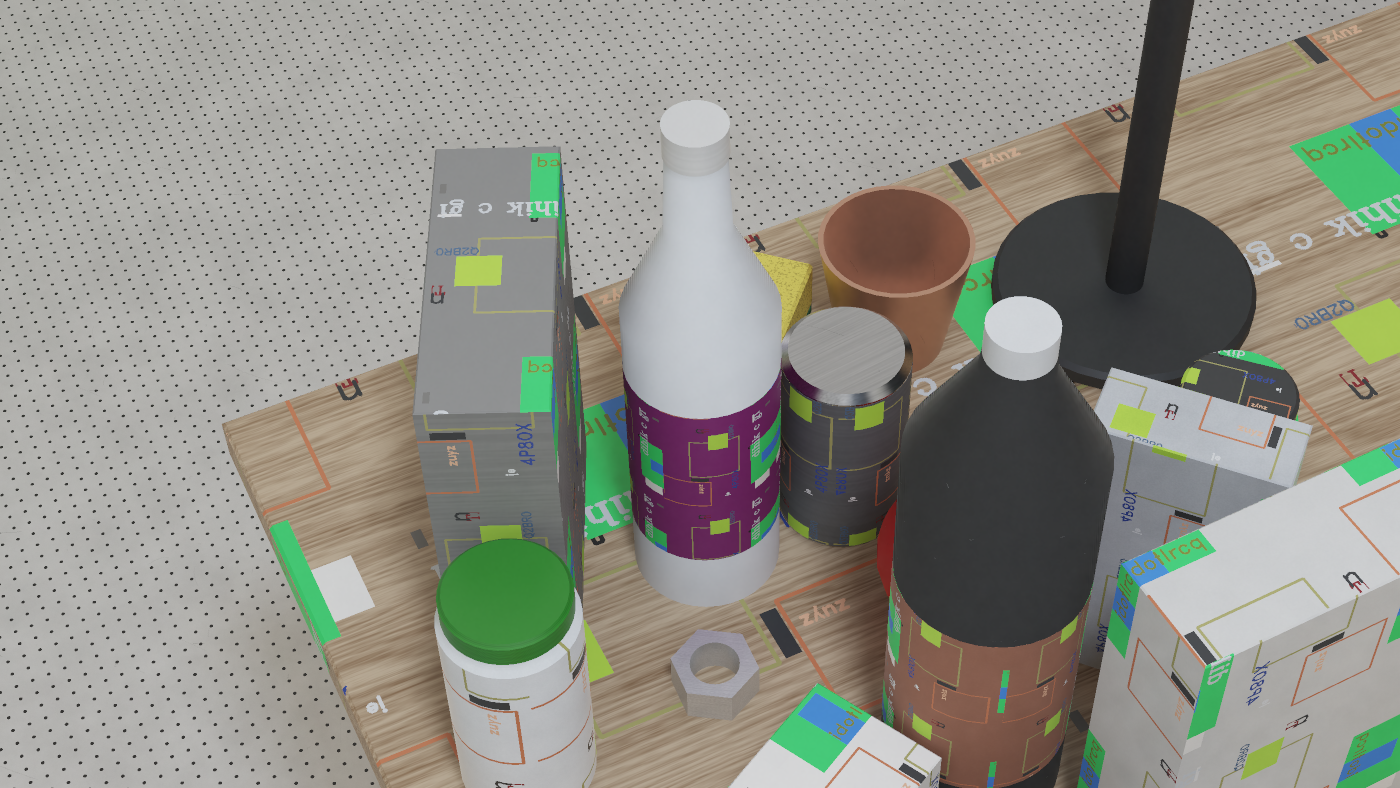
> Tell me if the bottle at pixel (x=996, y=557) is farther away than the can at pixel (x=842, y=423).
No.
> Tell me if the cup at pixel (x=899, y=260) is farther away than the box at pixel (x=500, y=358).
Yes.
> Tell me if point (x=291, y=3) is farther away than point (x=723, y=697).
Yes.
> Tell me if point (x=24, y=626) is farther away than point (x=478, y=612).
Yes.
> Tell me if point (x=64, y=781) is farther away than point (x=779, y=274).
Yes.
